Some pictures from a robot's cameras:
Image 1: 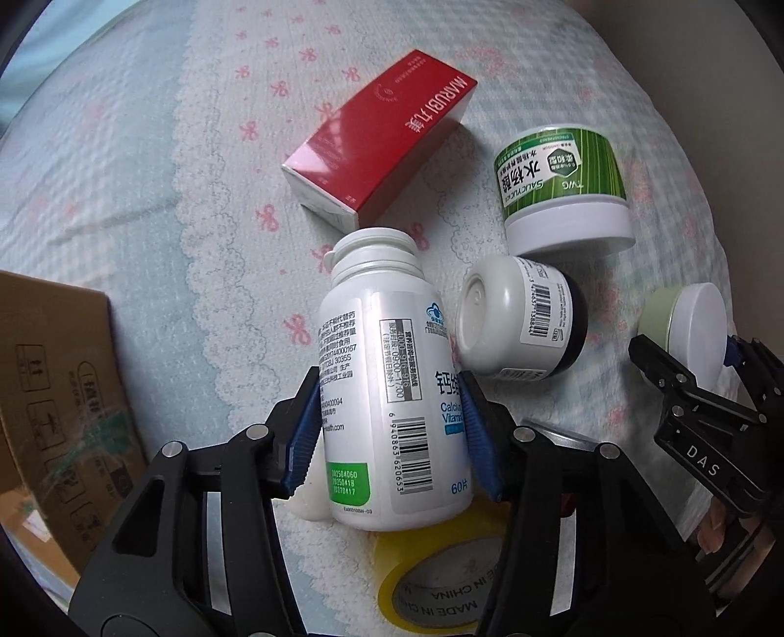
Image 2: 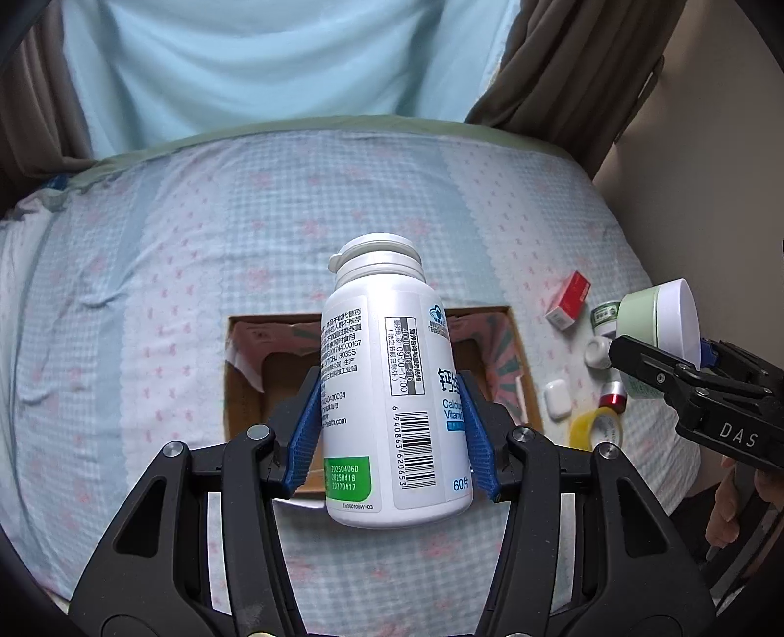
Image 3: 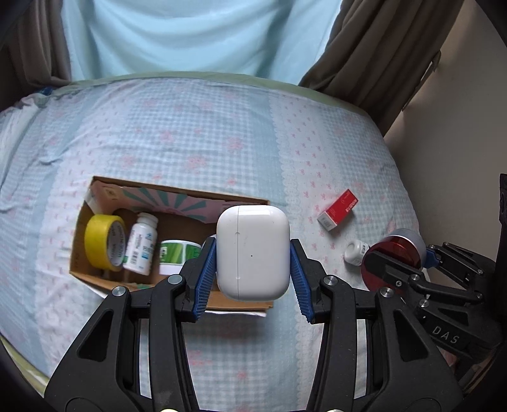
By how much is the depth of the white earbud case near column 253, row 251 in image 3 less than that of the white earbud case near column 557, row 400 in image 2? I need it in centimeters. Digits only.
27.3
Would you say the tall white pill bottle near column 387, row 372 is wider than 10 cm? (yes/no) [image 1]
No
